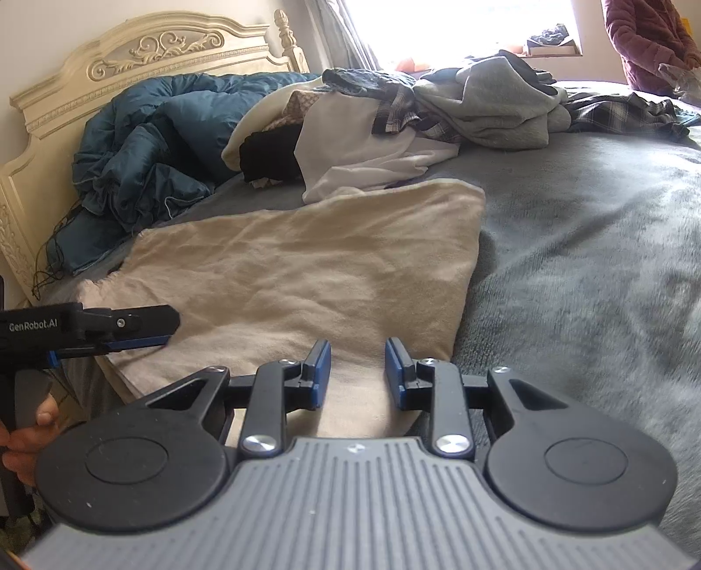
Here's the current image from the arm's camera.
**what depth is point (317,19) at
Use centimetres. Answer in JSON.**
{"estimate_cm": 175.6}

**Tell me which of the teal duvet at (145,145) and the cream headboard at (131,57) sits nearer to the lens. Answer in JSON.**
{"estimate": "teal duvet"}

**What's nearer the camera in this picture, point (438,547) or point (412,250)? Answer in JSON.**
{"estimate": "point (438,547)"}

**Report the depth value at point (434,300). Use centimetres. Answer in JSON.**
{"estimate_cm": 16.0}

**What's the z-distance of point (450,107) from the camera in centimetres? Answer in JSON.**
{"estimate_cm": 37.1}

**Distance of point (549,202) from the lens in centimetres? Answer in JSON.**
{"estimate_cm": 23.8}

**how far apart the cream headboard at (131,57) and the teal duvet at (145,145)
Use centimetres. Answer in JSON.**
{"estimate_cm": 64.2}

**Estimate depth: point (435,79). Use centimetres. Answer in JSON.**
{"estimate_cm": 41.5}

